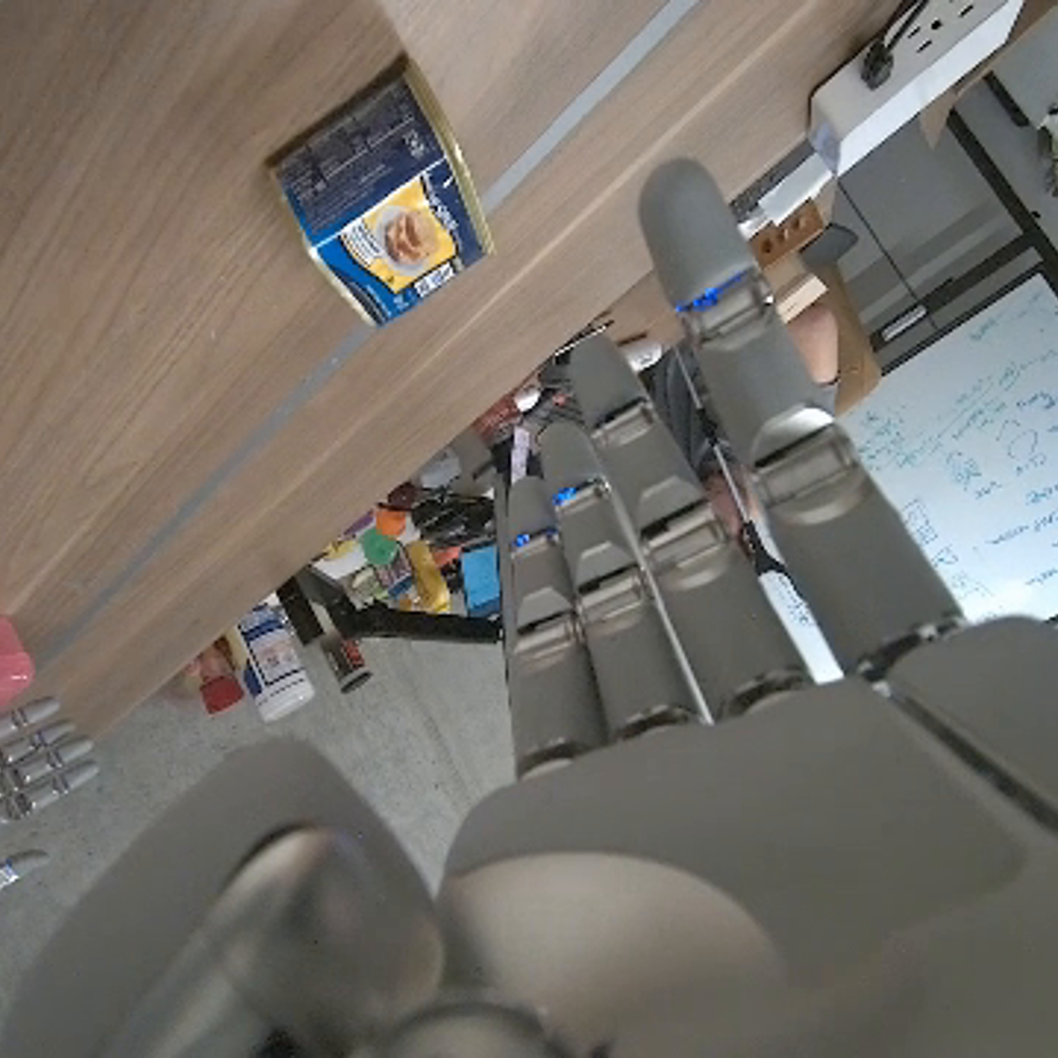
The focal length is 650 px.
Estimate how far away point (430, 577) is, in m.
1.601
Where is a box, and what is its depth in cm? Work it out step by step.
Location: (389, 198)
Endpoints: (312, 251), (458, 147)
Size in the image = √((458 − 312)² + (251 − 147)²) = 179 px
Real size ≈ 7.9 cm
Depth = focal length × real size / size in the image = 650 × 7.9 / 179 = 28.7 cm
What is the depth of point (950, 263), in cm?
193.2
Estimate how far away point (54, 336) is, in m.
0.328
